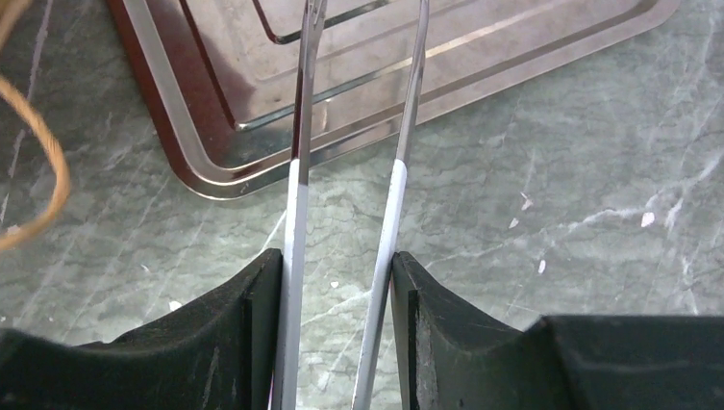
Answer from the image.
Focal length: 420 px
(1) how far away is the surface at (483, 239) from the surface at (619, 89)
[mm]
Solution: They're about 135mm apart.
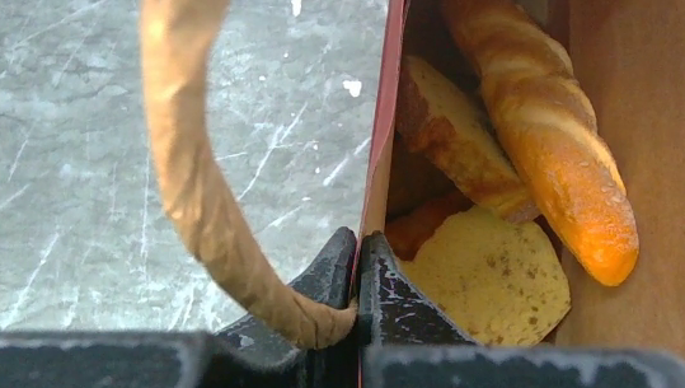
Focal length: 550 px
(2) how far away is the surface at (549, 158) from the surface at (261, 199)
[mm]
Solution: They're about 201mm apart.
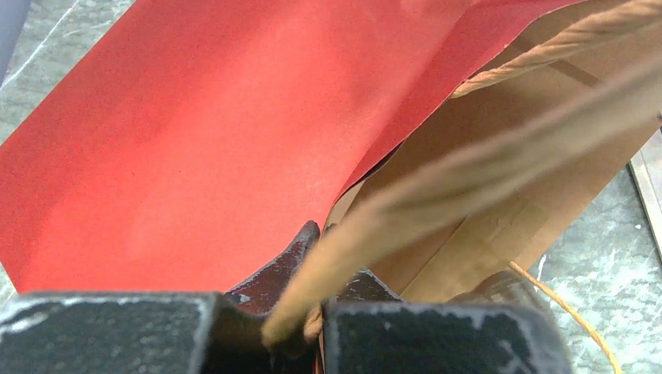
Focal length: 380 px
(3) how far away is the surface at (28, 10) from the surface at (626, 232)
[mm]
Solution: They're about 570mm apart.
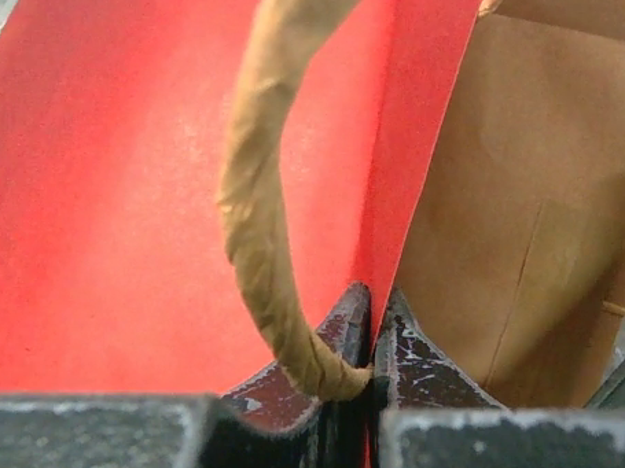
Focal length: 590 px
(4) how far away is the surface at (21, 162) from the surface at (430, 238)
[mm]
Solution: They're about 197mm apart.
